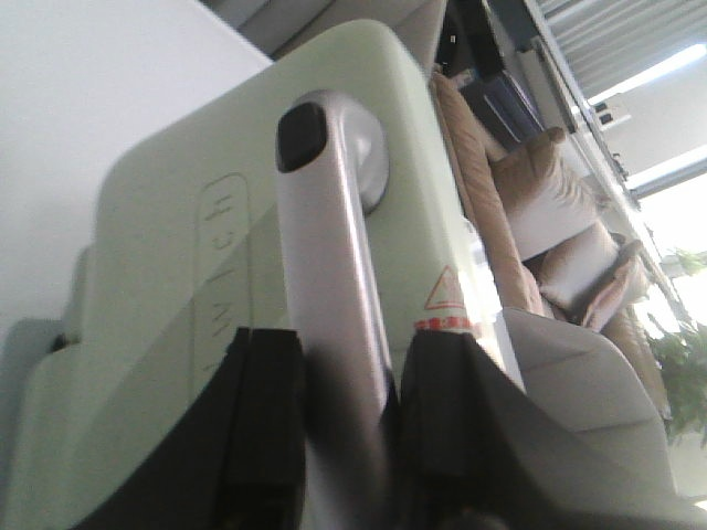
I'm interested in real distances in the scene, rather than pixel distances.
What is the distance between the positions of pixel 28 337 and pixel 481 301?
25.4 cm

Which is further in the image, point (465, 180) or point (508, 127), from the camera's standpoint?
point (508, 127)

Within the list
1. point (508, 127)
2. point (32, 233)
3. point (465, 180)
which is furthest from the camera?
point (508, 127)

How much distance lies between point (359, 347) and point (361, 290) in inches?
0.48

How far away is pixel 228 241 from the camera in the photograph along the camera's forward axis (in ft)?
0.637

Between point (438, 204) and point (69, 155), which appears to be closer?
point (438, 204)

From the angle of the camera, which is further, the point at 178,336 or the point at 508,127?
the point at 508,127

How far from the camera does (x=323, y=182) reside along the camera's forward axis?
0.415 feet

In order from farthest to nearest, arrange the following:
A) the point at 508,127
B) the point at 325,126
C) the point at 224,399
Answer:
1. the point at 508,127
2. the point at 325,126
3. the point at 224,399

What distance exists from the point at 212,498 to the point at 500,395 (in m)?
0.046

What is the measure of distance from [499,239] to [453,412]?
4.817ft

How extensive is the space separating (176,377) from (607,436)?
0.854 m

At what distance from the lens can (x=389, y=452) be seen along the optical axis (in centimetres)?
10.2

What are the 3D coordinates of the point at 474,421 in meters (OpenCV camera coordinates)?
(0.019, 0.029, 0.088)

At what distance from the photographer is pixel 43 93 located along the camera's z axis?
0.364 metres

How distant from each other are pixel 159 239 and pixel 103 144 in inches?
8.29

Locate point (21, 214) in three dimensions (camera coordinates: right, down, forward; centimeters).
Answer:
(-19.4, -1.5, 31.8)

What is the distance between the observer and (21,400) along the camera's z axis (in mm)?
278

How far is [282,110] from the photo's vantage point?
7.93 inches

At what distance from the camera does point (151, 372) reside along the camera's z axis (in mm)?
195

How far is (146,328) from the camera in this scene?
20.5cm

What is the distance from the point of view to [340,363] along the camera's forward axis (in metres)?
0.110

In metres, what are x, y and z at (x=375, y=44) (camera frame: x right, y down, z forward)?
(0.007, -0.068, 0.189)
